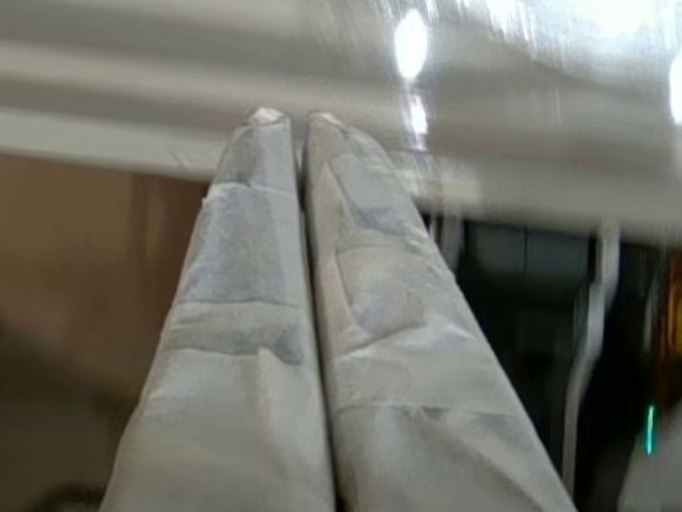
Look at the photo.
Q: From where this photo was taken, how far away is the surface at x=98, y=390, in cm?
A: Around 104.7 centimetres.
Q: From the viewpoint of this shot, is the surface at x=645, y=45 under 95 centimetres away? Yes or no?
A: Yes.
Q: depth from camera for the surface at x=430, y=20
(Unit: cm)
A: Around 62.3 centimetres.
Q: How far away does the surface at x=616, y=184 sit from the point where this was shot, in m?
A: Around 0.505 metres.
